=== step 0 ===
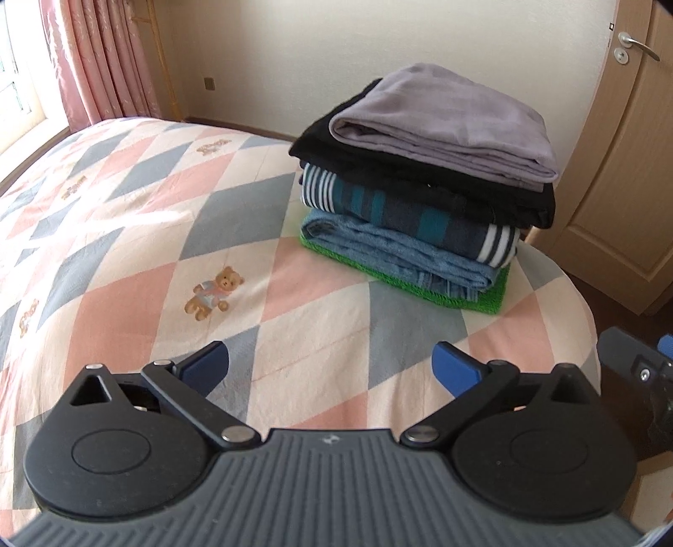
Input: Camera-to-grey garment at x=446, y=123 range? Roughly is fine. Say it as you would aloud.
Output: Two hundred forty-eight millimetres.
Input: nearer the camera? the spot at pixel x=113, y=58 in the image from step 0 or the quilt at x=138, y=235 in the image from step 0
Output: The quilt at x=138, y=235 in the image from step 0.
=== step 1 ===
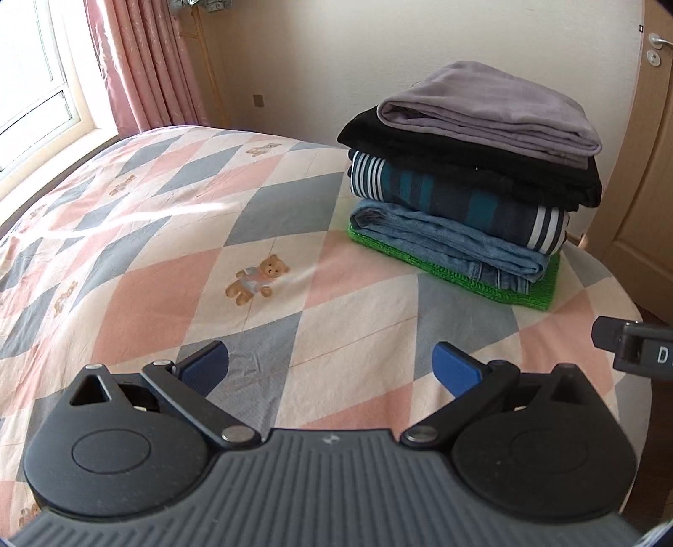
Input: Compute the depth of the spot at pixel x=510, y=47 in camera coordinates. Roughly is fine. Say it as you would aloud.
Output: Seven hundred seventy-four millimetres.
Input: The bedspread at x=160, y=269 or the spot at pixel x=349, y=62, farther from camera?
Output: The spot at pixel x=349, y=62.
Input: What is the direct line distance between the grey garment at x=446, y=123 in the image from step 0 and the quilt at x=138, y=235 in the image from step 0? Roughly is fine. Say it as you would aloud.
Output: Three hundred ninety-eight millimetres.
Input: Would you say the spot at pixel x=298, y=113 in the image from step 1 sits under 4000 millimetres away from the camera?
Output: Yep.
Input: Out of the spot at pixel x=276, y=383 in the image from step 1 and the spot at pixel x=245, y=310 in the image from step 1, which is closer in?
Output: The spot at pixel x=276, y=383 in the image from step 1.
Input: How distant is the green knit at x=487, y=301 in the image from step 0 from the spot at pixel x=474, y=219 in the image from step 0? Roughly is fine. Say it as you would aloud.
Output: One hundred seventeen millimetres.
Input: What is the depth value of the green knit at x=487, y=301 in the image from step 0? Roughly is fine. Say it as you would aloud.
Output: Three hundred forty-one millimetres.
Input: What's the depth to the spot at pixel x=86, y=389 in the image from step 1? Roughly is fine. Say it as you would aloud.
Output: Sixty-nine millimetres.
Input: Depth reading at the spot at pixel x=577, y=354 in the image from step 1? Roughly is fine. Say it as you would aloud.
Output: Two hundred forty-eight millimetres.
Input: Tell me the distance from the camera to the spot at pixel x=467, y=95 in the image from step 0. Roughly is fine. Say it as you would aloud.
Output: Two hundred ninety-one millimetres.
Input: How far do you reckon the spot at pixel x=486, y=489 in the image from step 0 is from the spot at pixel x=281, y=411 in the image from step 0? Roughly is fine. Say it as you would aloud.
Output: Two hundred sixty-one millimetres.
